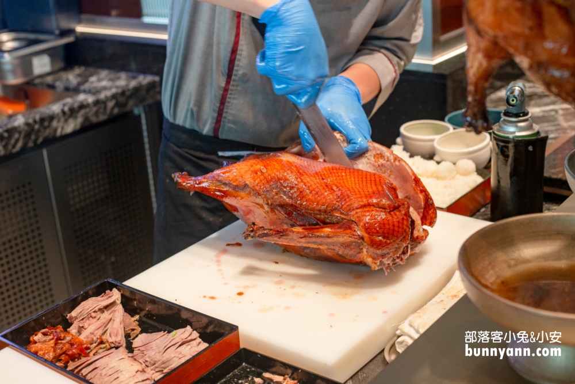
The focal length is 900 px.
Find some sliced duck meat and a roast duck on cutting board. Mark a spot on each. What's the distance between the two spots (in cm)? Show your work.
Sliced duck meat: at (167, 349), depth ≈ 123.4 cm
Roast duck on cutting board: at (327, 205), depth ≈ 135.0 cm
Gap across the image ≈ 29.8 cm
Depth gap = 135.0 − 123.4 = 11.6 cm
Distance = √(gap across the image² + depth gap²) = √(29.8² + 11.6²) = 32.0 cm
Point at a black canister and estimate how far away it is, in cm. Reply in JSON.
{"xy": [516, 160], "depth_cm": 142.6}
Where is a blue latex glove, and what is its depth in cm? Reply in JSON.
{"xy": [342, 116], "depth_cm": 151.4}
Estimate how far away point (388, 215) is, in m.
1.31
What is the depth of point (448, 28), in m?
2.22
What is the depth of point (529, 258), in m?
1.09
